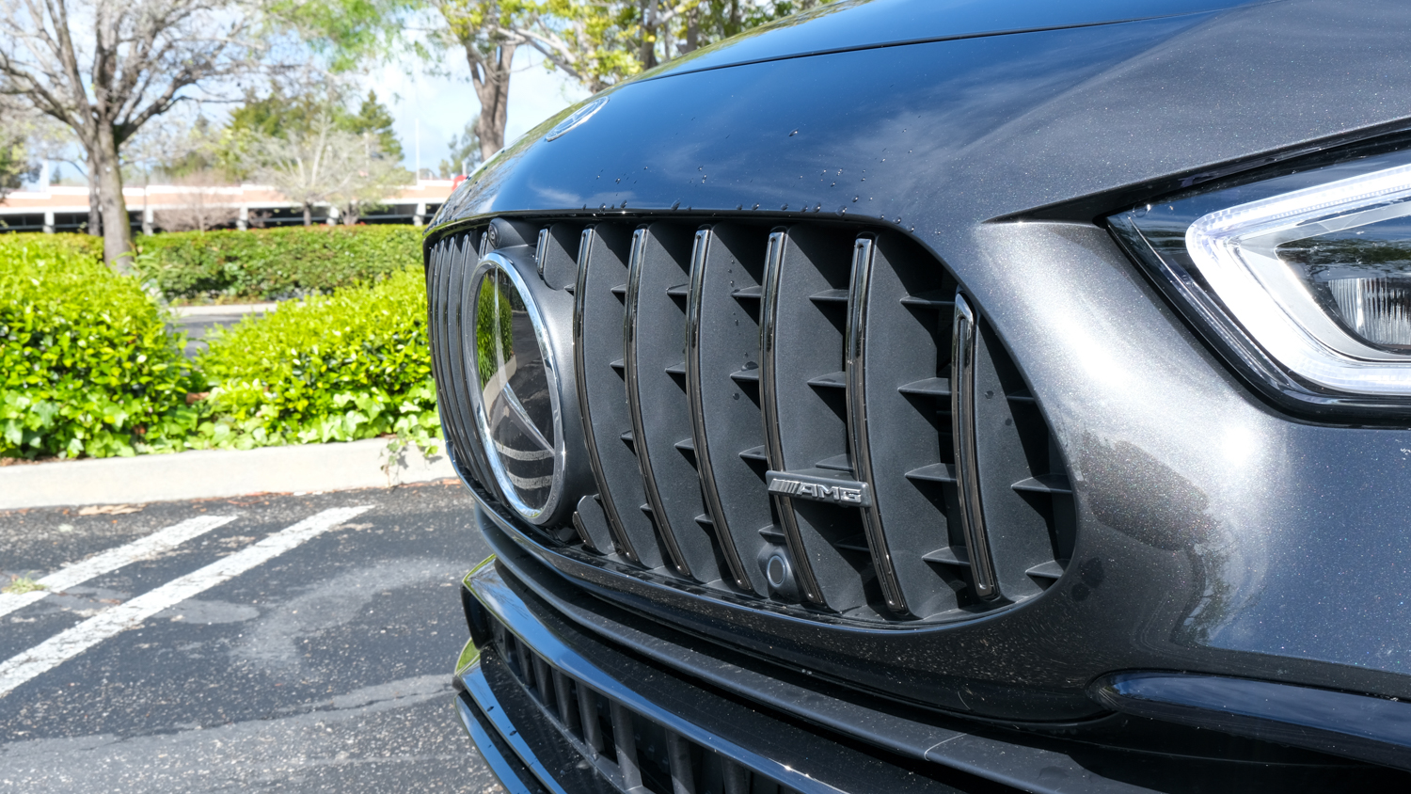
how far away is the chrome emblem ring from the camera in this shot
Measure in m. approx. 1.011 metres
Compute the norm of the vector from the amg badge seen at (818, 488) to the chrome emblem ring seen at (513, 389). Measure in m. approx. 0.232 metres
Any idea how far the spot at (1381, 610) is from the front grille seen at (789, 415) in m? approx. 0.368 metres
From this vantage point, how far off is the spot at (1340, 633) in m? approx. 0.862 metres
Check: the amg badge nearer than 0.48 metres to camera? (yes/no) no
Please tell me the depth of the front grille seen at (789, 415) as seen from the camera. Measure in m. approx. 0.930 metres
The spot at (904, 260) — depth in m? approx. 0.913 metres
